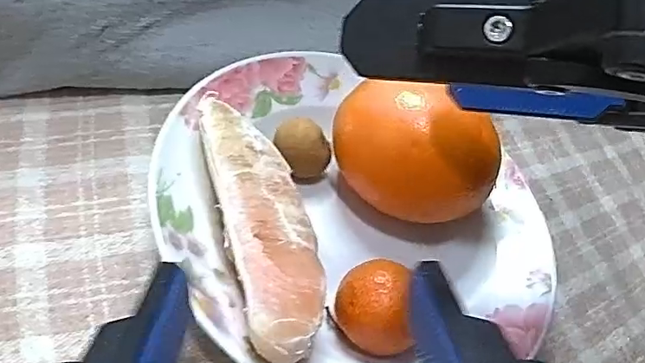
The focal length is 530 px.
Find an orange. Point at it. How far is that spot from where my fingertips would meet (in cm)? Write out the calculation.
Where the fingertips would meet: pixel (298, 275), depth ≈ 13.1 cm
Orange: pixel (418, 158), depth ≈ 20.7 cm
Ahead = object depth − fingertip depth = 20.7 − 13.1 = 7.6 cm
Right of the fingertips ≈ 4.7 cm
Down from the fingertips ≈ -2.6 cm
Total distance = √(ahead² + right² + down²) = √(7.6² + 4.7² + (-2.6)²) = 9.3 cm
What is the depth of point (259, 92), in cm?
24.6
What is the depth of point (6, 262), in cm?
17.9
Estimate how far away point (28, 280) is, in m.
0.178
